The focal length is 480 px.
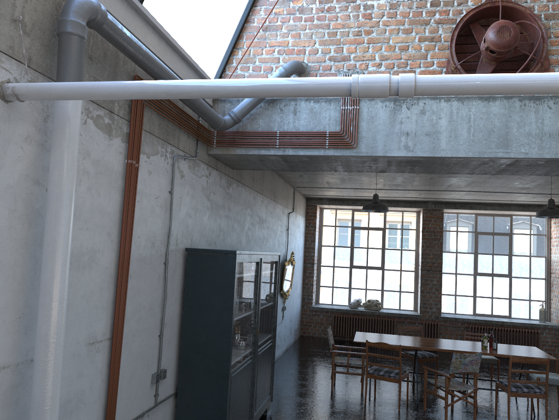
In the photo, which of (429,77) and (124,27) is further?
(124,27)

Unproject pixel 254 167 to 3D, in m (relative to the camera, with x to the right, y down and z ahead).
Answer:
(-0.33, -0.58, 6.52)

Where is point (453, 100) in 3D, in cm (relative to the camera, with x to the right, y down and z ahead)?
(189, -119, 527)

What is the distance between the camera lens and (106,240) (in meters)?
3.71

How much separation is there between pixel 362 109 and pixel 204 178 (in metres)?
2.00

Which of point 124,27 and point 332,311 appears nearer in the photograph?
point 124,27

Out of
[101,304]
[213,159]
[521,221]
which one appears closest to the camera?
[101,304]

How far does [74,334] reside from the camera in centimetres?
336

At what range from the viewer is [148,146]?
14.2 ft

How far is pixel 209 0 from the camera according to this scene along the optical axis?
5.06 m

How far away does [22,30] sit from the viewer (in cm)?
277

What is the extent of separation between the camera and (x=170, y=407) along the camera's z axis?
5004 millimetres

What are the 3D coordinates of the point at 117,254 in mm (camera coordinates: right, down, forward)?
(-1296, 356, 3876)

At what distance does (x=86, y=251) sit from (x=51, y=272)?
0.73 m

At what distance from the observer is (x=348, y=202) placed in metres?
13.6

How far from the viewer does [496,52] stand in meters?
5.11

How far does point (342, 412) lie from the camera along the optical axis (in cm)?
714

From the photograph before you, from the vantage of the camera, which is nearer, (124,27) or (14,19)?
(14,19)

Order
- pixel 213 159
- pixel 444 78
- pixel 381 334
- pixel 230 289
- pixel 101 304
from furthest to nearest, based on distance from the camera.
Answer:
pixel 381 334 > pixel 213 159 > pixel 230 289 > pixel 101 304 > pixel 444 78

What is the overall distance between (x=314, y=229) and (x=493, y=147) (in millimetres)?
8867

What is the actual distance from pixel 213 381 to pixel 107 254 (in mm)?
1978

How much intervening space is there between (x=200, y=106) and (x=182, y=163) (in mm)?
664

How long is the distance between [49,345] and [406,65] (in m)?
4.60
